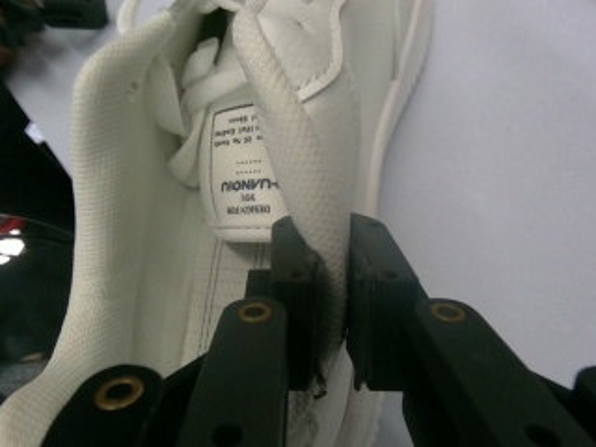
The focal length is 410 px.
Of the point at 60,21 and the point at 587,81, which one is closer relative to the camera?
the point at 587,81

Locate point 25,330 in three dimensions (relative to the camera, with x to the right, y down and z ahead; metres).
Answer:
(-0.215, 0.085, 0.313)

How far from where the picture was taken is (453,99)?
179 millimetres

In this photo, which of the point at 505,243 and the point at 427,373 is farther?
the point at 505,243

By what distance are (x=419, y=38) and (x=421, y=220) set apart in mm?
83

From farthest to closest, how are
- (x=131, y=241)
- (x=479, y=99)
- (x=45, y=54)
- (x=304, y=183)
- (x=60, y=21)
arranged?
(x=45, y=54)
(x=60, y=21)
(x=479, y=99)
(x=131, y=241)
(x=304, y=183)

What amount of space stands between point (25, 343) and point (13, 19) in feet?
0.766

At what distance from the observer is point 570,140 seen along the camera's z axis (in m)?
0.157

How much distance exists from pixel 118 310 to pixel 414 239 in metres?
0.118

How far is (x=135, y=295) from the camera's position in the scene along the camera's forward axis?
12.5 centimetres

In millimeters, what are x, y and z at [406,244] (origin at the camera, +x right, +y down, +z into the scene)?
(47, 9, 174)

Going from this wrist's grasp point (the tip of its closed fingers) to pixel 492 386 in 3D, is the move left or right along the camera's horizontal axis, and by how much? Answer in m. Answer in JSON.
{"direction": "right", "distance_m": 0.018}

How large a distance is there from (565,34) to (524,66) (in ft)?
0.061

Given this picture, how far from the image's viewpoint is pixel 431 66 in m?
0.186

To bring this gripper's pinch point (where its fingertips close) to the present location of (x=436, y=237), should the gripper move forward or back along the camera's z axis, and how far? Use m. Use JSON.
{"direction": "forward", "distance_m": 0.057}

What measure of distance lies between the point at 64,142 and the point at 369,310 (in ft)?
0.955

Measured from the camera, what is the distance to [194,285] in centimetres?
15.6

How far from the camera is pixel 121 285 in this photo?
0.117 m

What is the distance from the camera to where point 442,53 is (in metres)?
0.185

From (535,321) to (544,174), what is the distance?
0.056 meters

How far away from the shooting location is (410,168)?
0.180 m

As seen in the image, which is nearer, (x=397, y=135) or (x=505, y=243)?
(x=505, y=243)

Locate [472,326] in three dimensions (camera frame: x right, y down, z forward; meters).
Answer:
(0.028, 0.016, 0.065)

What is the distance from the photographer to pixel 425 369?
0.201ft

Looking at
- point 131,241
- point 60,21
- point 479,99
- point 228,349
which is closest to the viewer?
point 228,349

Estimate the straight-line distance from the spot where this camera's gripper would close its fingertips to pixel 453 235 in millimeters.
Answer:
79

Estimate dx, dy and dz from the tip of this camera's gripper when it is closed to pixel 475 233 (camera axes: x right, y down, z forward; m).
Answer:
(0.065, -0.002, 0.052)
